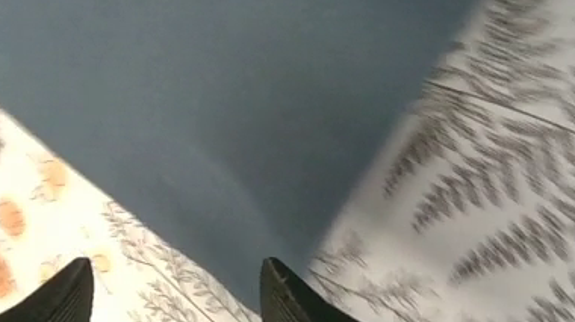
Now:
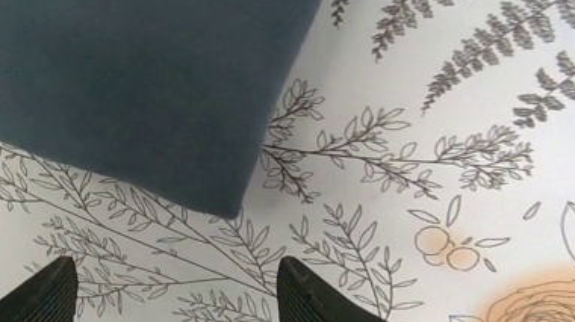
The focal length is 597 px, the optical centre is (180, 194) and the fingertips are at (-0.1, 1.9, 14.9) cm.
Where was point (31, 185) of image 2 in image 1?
[145, 251]
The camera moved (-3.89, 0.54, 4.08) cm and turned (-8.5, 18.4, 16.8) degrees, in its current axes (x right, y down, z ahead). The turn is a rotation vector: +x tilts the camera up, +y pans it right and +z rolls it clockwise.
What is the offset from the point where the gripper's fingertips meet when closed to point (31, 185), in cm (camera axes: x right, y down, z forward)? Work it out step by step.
Same point in image 1: (145, 251)
Lens distortion: small
Without the rotation = (145, 251) rotated by (8.5, -18.4, -16.8) degrees = (-49, 201)
Shift in x = -49 - 31 = -80 px
Pixels from centre = -49 - 180 = -229 px
Depth = (focal length * move right - pixels from centre * move ahead) / shift = (597 * (-3.89) - (-229) * 4.08) / (-80) = (-2322.33 - (-934.32)) / (-80) = -1388.01 / (-80) = 17.4 cm
Right of the camera = (x - centre x) * depth / focal length = (31 - 180) * 17.4 / 597 = -4.3 cm
Down from the camera = (y - centre y) * depth / focal length = (185 - 194) * 17.4 / 597 = -0.3 cm
Offset = (right, down, depth) - fingertips = (-4.3, -0.3, 17.4) - (-0.1, 1.9, 14.9) = (-4.2, -2.2, 2.5) cm
If I closed now, would that point be between the fingertips? no
